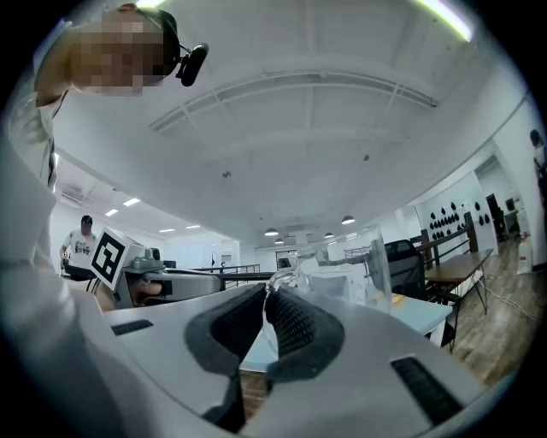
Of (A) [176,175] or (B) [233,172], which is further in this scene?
(B) [233,172]

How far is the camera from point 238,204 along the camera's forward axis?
434.9cm

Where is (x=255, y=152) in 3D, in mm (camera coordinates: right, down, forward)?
(-385, -1489, 2706)

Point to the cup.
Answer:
[360,265]

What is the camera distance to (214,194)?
3.26 m

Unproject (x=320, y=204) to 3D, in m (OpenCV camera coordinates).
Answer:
(1.874, -0.555, 4.957)

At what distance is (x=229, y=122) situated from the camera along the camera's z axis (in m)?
1.97

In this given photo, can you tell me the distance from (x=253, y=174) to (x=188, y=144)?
5.582 feet

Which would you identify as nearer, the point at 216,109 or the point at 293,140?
the point at 216,109

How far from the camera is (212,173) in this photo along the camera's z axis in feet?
9.88

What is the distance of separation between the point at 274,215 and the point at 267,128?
3.62 meters

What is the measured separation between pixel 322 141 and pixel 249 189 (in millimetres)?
2389

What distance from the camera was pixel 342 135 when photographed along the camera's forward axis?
2334 millimetres

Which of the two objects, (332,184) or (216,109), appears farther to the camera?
(332,184)

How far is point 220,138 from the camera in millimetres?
2211

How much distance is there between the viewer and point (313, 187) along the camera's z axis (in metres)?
4.05

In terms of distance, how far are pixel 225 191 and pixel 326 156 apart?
295.1 centimetres

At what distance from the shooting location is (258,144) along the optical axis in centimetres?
252.0
